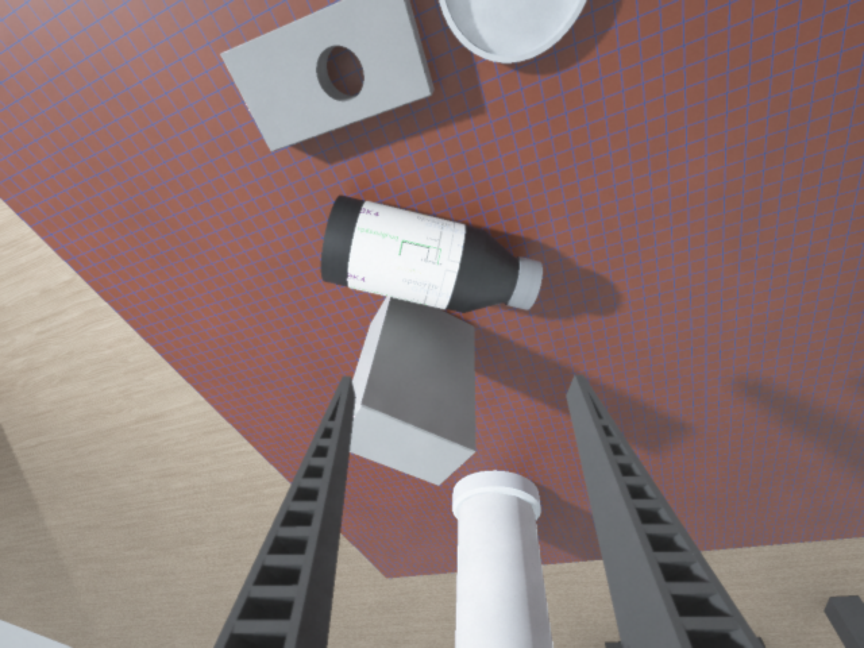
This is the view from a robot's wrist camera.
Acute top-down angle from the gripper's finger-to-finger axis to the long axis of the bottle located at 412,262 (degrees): 13
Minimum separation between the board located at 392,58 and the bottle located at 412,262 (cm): 3.1
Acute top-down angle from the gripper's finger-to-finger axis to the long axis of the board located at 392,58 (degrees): 18
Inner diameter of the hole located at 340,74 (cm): 2.3
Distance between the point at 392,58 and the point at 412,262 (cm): 9.4
